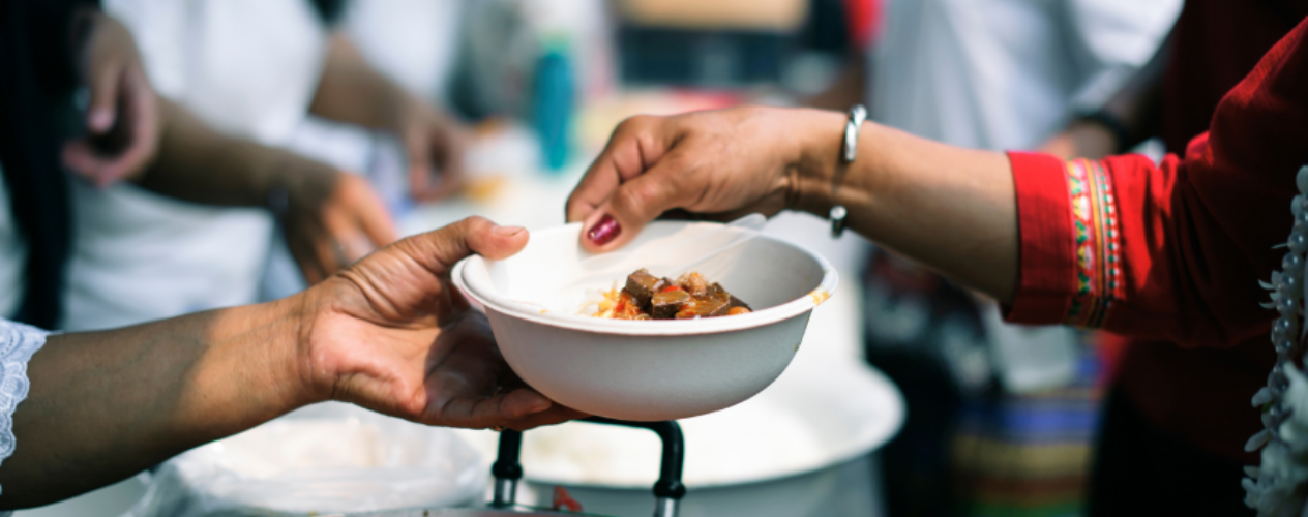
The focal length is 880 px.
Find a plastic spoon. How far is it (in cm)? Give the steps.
Location: (738, 239)
Opposite edges: (510, 299), (767, 221)
Size in the image = √((767 - 510)² + (299 - 221)²) = 269 px
Actual size ≈ 12.3 cm
Distance = focal length × actual size / size in the image = 880 × 12.3 / 269 = 40.2 cm
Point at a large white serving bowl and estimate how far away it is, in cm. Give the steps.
Location: (648, 347)
Opposite edges: (491, 322), (833, 290)
Size in the image = √((833 - 491)² + (322 - 290)²) = 343 px
Actual size ≈ 12.4 cm
Distance = focal length × actual size / size in the image = 880 × 12.4 / 343 = 31.8 cm
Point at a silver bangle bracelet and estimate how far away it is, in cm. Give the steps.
Location: (848, 158)
Opposite edges: (833, 237), (858, 104)
Size in the image = √((858 - 833)² + (237 - 104)²) = 135 px
Actual size ≈ 6.5 cm
Distance = focal length × actual size / size in the image = 880 × 6.5 / 135 = 42.4 cm
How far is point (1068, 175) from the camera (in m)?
0.404
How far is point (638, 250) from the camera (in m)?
0.415
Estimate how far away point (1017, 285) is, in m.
0.411
